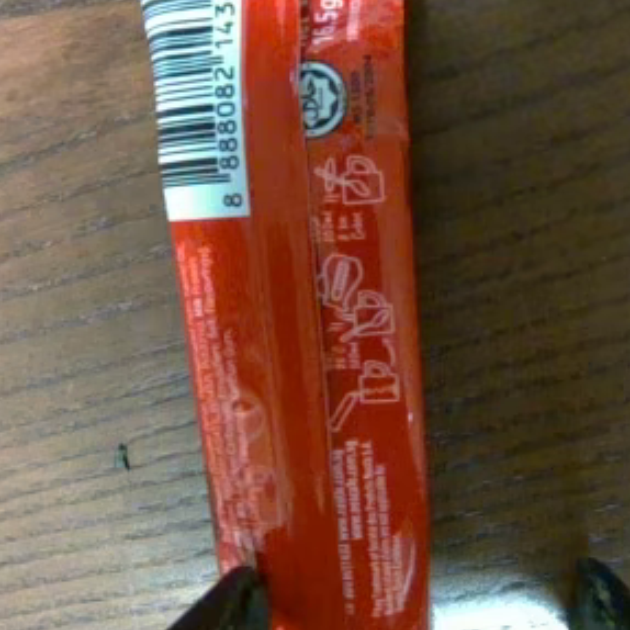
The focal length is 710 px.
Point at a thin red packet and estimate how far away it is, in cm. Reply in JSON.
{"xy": [273, 49], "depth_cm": 7.9}
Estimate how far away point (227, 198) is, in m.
0.081
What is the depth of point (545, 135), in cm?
8.7
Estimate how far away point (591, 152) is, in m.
0.087
